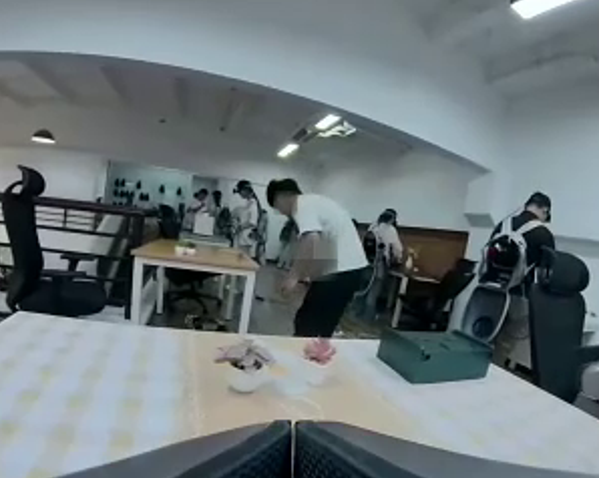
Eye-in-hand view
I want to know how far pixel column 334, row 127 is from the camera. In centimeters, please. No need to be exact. 460 cm
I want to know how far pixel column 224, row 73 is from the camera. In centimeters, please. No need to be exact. 224 cm
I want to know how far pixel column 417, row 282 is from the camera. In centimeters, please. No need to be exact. 364 cm
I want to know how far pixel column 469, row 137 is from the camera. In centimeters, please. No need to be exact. 304 cm
